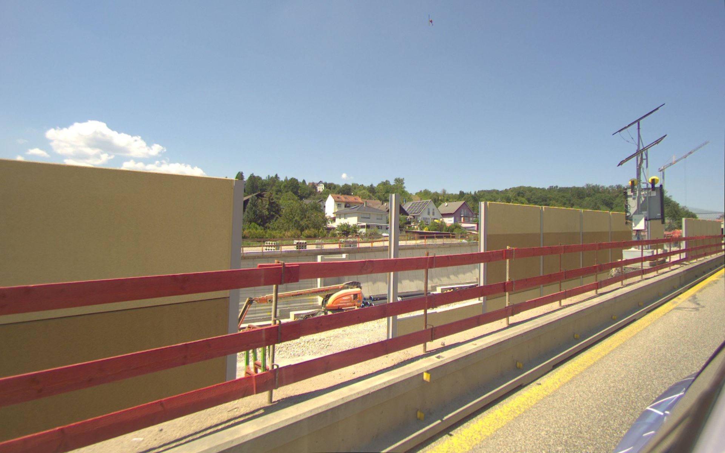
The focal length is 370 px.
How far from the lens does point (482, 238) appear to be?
1477 cm

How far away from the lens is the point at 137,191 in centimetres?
701

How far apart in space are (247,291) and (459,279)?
29.0 metres

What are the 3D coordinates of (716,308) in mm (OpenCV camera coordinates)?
(6578, 1530, 6881)

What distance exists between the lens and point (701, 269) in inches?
424

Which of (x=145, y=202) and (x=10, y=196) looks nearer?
(x=10, y=196)

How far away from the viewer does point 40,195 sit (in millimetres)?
6103

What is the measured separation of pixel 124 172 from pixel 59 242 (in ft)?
5.03

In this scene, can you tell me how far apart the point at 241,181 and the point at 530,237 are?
533 inches

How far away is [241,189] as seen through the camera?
327 inches

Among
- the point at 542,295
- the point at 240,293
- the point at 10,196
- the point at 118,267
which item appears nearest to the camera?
the point at 10,196

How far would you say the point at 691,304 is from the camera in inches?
284

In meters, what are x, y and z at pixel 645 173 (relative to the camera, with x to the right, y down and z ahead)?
(12.12, -1.98, 15.80)

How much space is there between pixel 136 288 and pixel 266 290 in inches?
981

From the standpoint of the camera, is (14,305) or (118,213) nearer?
(14,305)

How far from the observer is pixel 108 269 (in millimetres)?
6686

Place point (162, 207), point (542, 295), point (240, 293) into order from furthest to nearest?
point (240, 293)
point (542, 295)
point (162, 207)

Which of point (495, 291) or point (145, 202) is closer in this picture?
point (145, 202)

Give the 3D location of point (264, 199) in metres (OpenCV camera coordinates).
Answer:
(-19.55, -4.53, 79.05)

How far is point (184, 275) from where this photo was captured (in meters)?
7.49

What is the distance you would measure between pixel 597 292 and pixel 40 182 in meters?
11.0

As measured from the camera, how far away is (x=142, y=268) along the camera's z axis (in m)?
7.03

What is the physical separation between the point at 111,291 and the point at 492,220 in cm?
1277
